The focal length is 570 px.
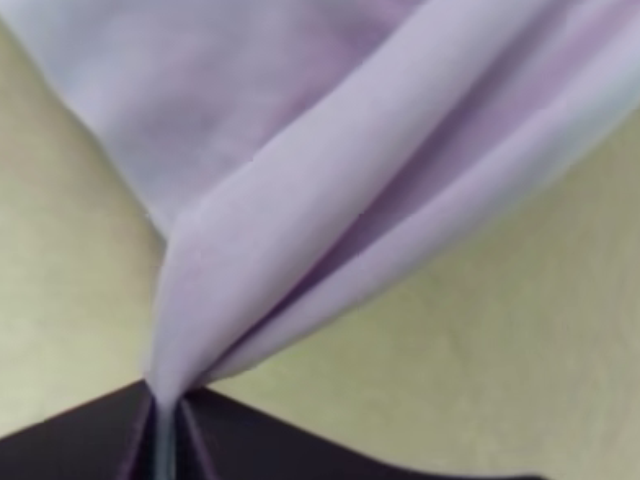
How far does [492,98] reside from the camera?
0.17m

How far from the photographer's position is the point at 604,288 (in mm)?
198

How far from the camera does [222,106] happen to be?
5.82 inches

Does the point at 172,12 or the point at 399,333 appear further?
the point at 399,333

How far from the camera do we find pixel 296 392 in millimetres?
155

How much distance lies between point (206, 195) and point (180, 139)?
0.054 ft

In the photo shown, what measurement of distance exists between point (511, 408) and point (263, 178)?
0.12 metres

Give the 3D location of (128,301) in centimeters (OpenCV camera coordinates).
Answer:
(-4.9, 1.6, 14.0)

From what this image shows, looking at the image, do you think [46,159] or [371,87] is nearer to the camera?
[46,159]

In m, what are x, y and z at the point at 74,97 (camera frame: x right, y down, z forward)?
(-0.063, -0.038, 0.135)

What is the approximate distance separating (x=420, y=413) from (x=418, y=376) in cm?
1.2

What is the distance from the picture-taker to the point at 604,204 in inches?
7.78

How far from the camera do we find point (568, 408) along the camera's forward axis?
0.19 metres

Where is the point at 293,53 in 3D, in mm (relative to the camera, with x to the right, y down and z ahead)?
(-6, -52, 154)

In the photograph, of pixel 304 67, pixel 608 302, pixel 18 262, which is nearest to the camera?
pixel 18 262

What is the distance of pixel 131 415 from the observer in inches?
3.03

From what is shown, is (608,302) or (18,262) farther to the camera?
(608,302)

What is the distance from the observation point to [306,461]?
62 mm

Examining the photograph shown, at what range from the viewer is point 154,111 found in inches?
5.59

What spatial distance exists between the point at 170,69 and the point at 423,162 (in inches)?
3.00

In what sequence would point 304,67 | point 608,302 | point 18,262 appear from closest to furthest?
point 18,262
point 304,67
point 608,302

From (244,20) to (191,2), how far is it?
1.5 cm

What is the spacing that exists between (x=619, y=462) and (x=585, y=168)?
0.404 ft
